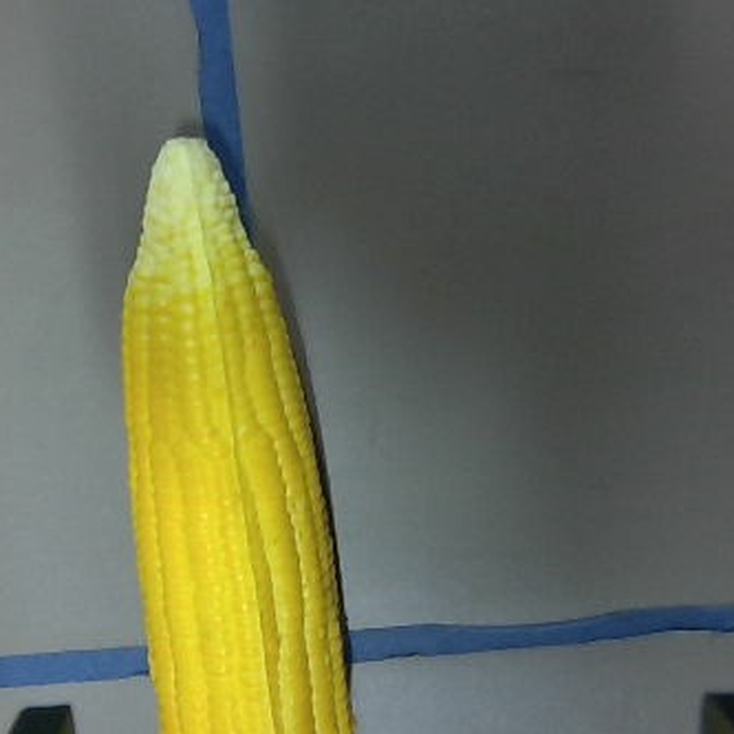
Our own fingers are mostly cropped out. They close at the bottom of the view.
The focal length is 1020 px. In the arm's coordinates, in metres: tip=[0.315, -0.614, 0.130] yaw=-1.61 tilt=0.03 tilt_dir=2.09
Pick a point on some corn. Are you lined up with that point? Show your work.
Corn: pixel (234, 554)
Spot straight below the gripper: (359, 498)
Error right in the image ≈ -0.031 m
Error up in the image ≈ -0.001 m
Image right, in the arm's axes = (cos(yaw), sin(yaw)) = (cos(-1.61), sin(-1.61)) = (-0.039, -0.999)
Image up, in the arm's axes = (-sin(yaw), cos(yaw)) = (0.999, -0.039)
Move = error right × image right + error up × image up = -0.031 × (-0.039, -0.999) + (-0.001) × (0.999, -0.039) = (0.000, 0.031) m
Target = tip + move = (0.315, -0.614) + (0.000, 0.031) = (0.315, -0.583) m
Distance to move = √(0.000² + 0.031²) = 0.031 m
Lined up (within 0.02 m)? 0.031 ≥ 0.02, so no
